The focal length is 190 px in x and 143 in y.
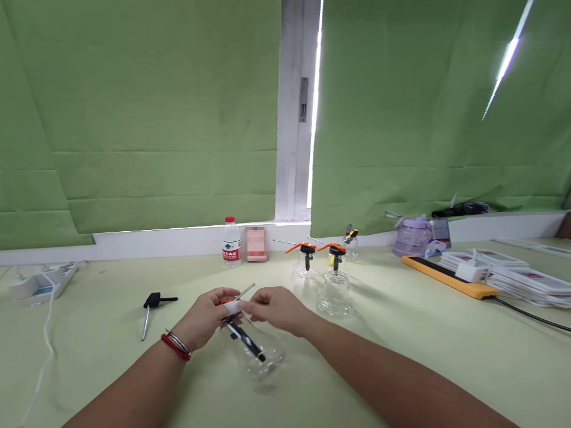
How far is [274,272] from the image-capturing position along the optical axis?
2.005 feet

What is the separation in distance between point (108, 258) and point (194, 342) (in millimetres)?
634

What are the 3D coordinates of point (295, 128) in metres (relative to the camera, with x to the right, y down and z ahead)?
(0.032, -0.419, 0.721)

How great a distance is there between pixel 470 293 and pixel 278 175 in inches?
27.88

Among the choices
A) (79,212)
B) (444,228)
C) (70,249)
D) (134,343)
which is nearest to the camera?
(134,343)

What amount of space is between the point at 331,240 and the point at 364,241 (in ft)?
0.615

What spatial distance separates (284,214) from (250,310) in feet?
1.902

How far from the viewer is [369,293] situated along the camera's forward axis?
54.7 centimetres

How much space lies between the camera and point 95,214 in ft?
1.733

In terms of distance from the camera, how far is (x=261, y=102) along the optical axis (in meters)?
0.578

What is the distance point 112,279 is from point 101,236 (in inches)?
9.19

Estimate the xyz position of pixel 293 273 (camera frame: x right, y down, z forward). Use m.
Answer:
(0.021, 0.247, 0.612)

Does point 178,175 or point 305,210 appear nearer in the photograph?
point 178,175

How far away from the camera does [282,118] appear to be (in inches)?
27.86

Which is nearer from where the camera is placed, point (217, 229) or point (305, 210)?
point (217, 229)

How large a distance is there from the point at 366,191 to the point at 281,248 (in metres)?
0.441

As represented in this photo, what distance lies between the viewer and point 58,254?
22.72 inches

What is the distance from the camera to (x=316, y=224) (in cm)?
79.5

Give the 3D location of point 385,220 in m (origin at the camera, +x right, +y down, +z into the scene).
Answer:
(0.402, 0.038, 0.885)

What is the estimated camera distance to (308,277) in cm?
59.3

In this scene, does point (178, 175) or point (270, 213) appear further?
point (270, 213)

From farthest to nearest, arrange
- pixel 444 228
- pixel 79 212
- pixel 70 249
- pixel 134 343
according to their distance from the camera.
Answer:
pixel 444 228, pixel 70 249, pixel 79 212, pixel 134 343

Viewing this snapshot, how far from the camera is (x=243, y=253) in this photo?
0.681 meters
